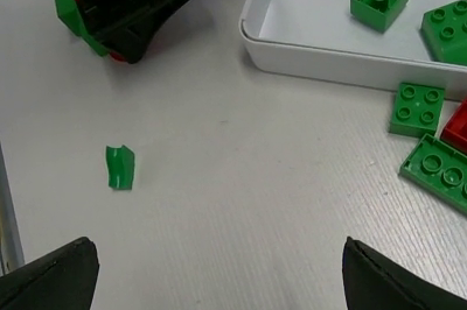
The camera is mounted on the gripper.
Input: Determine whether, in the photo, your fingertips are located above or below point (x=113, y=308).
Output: Above
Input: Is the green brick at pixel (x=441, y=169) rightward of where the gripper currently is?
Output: Yes
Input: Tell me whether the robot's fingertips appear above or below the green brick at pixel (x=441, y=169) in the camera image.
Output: Below
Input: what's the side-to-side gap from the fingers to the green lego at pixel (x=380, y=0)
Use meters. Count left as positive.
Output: -0.110
